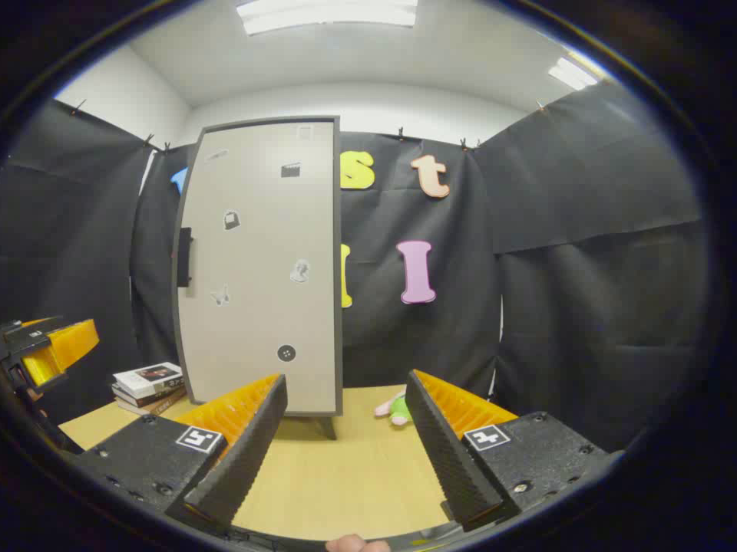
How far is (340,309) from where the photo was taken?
50.4 cm

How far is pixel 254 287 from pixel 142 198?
3.816ft

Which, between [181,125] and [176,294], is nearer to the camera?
[176,294]

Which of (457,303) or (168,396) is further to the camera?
(457,303)

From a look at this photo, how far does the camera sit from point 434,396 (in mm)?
111

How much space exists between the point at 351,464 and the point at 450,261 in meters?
0.992

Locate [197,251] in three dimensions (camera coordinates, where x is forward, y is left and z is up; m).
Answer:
(0.450, 0.378, 0.067)

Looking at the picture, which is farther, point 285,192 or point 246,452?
point 285,192

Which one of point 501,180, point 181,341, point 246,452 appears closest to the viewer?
point 246,452

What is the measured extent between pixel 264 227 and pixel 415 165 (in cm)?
97.2

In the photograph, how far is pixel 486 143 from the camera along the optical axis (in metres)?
1.056

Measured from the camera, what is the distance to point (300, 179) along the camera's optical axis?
49.7 cm

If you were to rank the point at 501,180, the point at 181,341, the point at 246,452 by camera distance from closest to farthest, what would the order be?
the point at 246,452
the point at 181,341
the point at 501,180

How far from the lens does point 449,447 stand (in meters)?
0.068

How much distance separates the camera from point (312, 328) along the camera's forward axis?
493mm

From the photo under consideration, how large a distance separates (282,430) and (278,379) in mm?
690

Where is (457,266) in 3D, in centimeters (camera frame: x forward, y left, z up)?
(110.5, -41.9, 5.2)

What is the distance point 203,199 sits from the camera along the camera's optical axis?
17.89 inches

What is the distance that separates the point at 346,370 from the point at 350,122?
1541 mm

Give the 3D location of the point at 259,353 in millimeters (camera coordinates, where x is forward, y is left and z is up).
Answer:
(471, 234, -191)

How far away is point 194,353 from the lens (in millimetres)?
441

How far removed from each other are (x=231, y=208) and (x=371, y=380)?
0.973m

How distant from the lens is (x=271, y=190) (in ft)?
1.588
